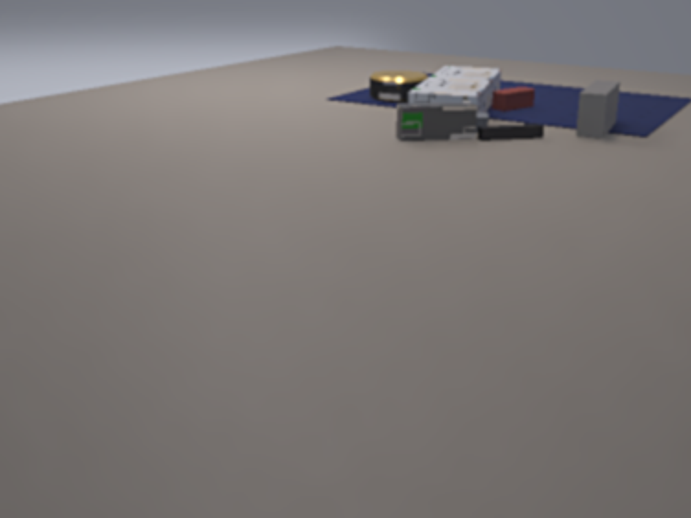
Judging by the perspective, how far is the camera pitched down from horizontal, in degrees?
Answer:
20
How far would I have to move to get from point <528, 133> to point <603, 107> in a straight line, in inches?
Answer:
3.5
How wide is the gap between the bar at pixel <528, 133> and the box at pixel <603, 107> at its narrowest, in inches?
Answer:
1.6
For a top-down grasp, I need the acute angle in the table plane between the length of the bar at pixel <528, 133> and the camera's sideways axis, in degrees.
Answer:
14
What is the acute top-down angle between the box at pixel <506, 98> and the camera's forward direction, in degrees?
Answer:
48
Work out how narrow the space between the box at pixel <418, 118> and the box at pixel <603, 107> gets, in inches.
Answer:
4.8
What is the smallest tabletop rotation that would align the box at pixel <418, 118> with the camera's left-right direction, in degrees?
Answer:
14
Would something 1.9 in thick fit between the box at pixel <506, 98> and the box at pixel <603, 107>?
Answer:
yes
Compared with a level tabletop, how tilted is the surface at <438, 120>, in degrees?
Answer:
90
